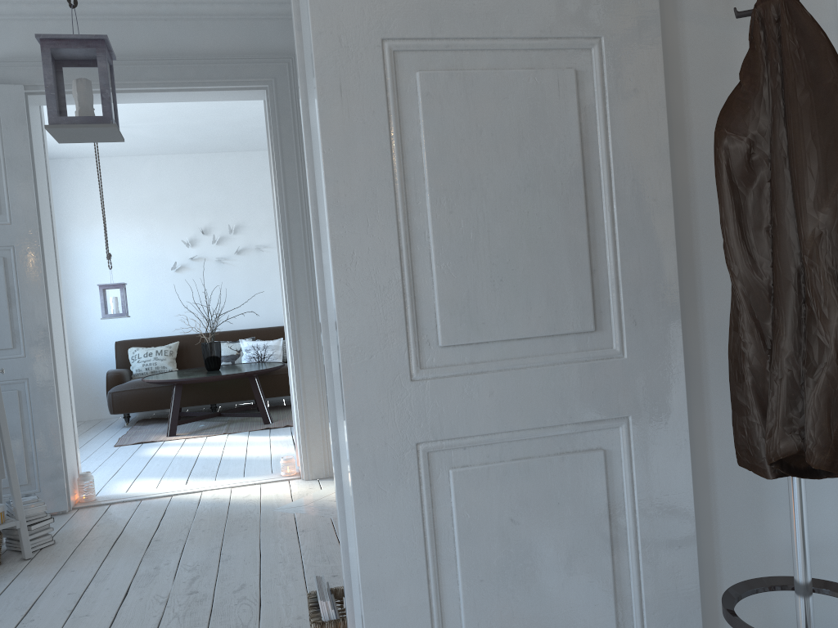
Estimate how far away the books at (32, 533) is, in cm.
344.6
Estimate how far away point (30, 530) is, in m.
3.44
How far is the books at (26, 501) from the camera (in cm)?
343.9
